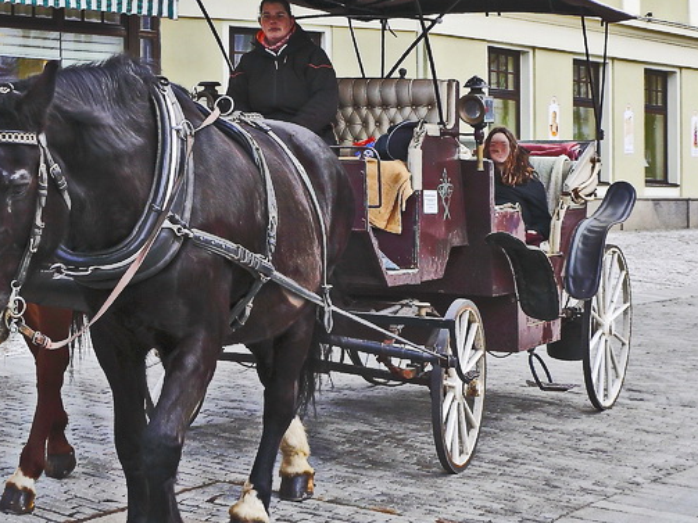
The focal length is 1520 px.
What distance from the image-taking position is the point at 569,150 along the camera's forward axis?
33.3 feet

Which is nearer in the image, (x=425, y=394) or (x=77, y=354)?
(x=77, y=354)

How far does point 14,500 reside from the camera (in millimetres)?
6515

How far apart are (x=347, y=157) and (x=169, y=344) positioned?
8.32ft

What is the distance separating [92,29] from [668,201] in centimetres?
1290

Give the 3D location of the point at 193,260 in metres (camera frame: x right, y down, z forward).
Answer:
(-0.55, -0.01, 5.39)

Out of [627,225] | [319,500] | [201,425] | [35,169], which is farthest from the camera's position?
[627,225]

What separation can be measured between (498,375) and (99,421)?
371cm

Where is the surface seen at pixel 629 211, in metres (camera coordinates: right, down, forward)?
(1.80, -0.32, 9.71)

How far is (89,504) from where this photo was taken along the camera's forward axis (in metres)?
6.73

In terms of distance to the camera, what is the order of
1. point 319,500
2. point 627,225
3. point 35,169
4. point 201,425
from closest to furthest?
point 35,169 → point 319,500 → point 201,425 → point 627,225

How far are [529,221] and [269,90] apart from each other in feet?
8.30

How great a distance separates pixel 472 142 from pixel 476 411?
227 cm

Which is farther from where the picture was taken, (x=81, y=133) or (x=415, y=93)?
(x=415, y=93)

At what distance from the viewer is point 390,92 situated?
8.93m

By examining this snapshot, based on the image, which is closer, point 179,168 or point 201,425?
point 179,168

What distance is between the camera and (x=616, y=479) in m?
7.57

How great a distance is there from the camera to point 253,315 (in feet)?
19.8

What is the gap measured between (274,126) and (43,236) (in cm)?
196

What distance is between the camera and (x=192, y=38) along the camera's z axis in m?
24.2

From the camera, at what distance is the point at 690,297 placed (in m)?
18.0

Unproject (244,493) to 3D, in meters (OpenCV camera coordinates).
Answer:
(-0.42, 0.93, 6.23)

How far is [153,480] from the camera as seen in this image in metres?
5.16
